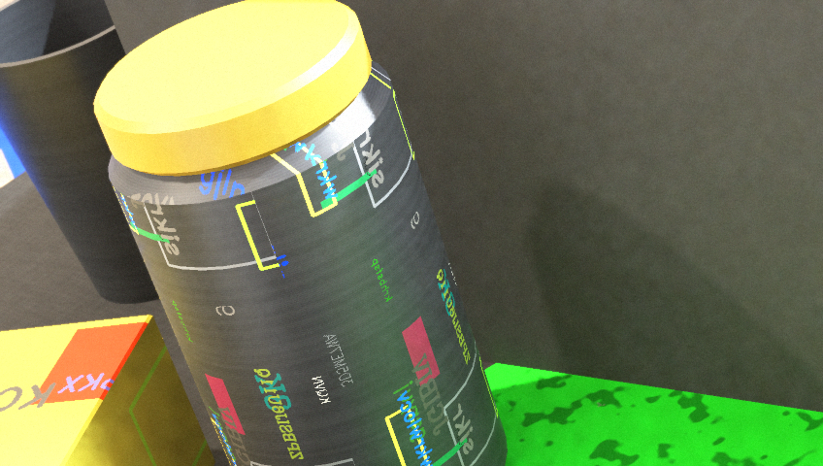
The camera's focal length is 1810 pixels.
<question>What's the distance to the jar at (296, 242) from the camera position (centimetres)? Tell me briefly.</question>
<answer>Maybe 43.5 cm.</answer>
<question>How far does the camera sit from the surface at (531, 58) (centimetres)? Tell me briefly.</question>
<answer>Estimated at 47.9 cm.</answer>
<question>What is the depth value of the surface at (279, 129) (centimetres)? Answer in a sentence.</question>
<answer>Its depth is about 42.5 cm.</answer>
<question>Straight-line distance, the jar at (296, 242) to the surface at (406, 316) (centimetres)? Answer in a sentence.</question>
<answer>I get 3.9 cm.</answer>
<question>What's the distance to the surface at (367, 91) from the camera position (centimetres)? Tell me briefly.</question>
<answer>Approximately 44.7 cm.</answer>
